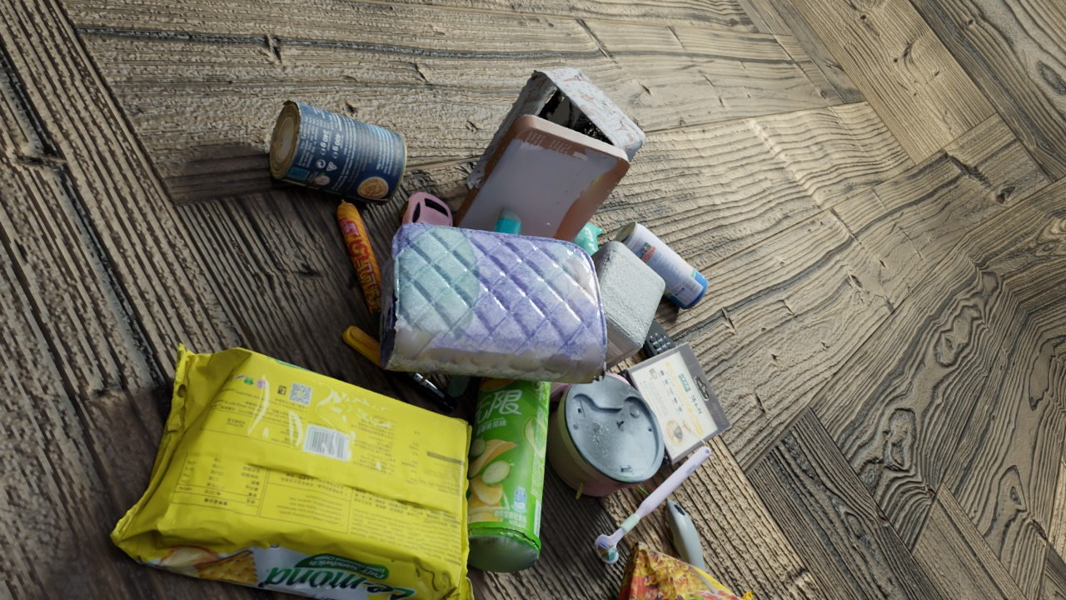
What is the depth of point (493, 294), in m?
0.639
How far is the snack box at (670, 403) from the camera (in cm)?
86.7
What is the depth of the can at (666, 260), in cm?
102.3
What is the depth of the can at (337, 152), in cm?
73.3
